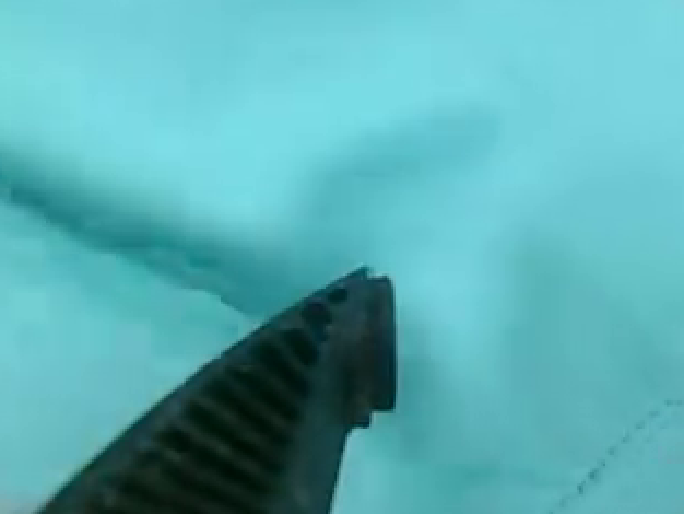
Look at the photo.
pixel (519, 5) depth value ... 0.149 m
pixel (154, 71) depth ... 0.149 m
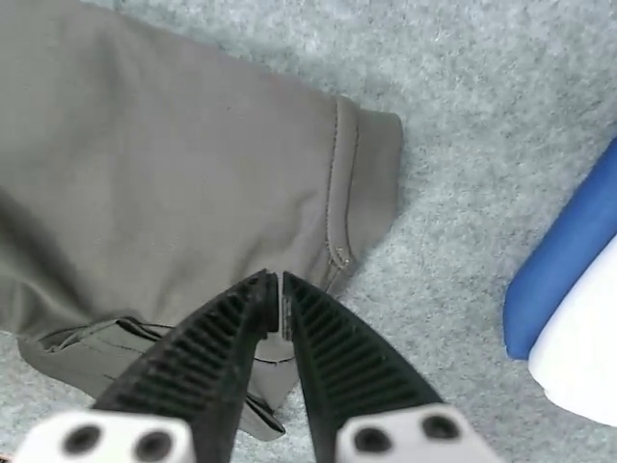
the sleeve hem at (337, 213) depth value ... 0.178 m
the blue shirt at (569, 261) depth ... 0.169 m
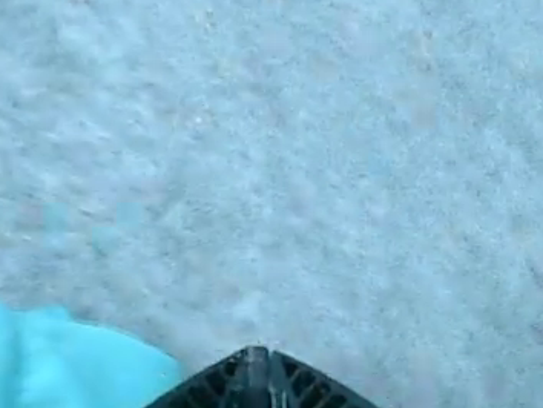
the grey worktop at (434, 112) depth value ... 0.200 m
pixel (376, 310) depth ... 0.179 m
